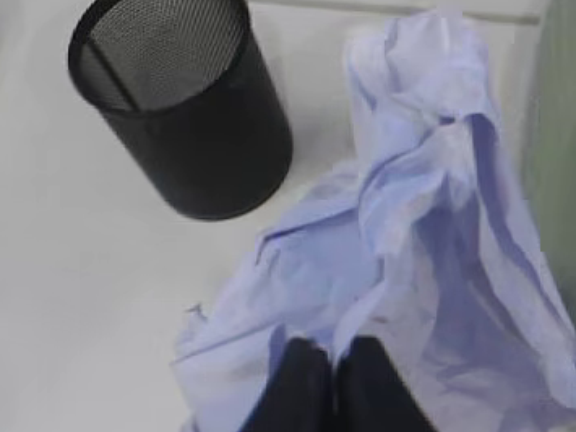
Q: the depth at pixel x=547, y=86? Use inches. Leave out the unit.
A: 14.0
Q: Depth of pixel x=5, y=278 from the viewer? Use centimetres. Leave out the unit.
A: 43.6
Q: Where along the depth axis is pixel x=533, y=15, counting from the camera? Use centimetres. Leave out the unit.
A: 43.6
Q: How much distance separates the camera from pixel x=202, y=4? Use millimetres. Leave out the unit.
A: 384
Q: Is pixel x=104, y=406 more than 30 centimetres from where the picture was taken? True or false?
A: True
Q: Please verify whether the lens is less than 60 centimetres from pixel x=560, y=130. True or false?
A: True
